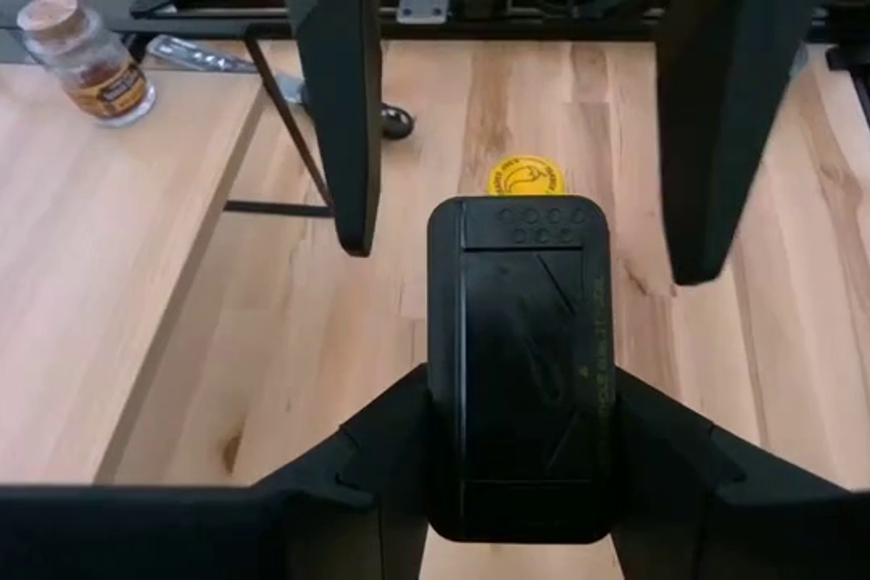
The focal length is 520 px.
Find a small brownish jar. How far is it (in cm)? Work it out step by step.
Location: (82, 53)
Opposite edges: (62, 81), (113, 35)
Apparent size = sqrt((113 - 62)^2 + (81 - 35)^2) = 69 px
Actual size: about 3.7 cm
Distance from the camera = focal length * actual size / apparent size = 520 * 3.7 / 69 = 27.9 cm
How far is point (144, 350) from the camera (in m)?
0.241
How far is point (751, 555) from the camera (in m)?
0.052
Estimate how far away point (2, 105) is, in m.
0.325
